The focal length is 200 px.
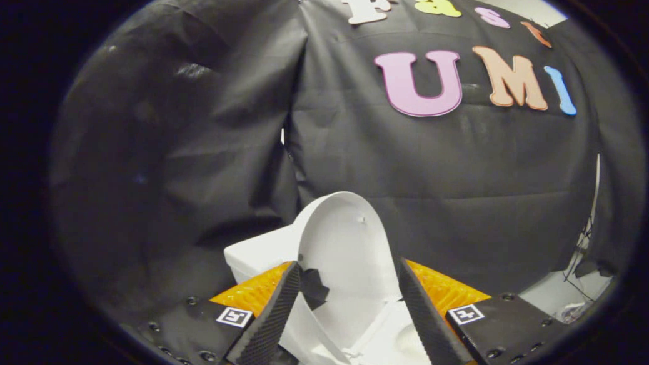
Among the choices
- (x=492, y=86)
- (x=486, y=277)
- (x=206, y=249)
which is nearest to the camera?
(x=206, y=249)

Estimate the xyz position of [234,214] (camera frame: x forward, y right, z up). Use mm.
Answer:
(474, -228, -90)

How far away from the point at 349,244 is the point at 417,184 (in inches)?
14.38

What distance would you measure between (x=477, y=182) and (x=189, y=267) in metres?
0.863

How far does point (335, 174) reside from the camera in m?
0.735

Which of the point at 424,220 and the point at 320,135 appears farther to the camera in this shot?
the point at 320,135

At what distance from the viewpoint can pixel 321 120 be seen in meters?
0.732

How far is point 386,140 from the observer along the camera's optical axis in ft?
2.162

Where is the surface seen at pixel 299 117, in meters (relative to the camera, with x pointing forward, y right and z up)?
(0.752, -0.103, 0.287)

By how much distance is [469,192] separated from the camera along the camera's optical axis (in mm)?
568

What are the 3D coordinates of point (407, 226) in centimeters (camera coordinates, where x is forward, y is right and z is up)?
(66.8, 29.0, -18.0)

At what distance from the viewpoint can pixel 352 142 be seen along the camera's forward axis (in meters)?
0.703

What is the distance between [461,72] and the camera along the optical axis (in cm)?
50.5

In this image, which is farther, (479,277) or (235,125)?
(479,277)

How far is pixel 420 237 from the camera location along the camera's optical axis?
0.652m

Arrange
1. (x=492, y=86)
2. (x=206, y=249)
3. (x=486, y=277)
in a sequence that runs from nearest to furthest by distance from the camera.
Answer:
(x=206, y=249) → (x=492, y=86) → (x=486, y=277)

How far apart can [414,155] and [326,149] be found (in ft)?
1.024

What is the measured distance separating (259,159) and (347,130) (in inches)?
12.88

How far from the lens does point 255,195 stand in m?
0.552

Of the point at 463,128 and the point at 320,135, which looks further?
the point at 320,135

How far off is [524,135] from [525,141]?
25 millimetres

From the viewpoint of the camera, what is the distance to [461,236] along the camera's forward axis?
59.0cm

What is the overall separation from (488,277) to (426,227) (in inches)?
16.34
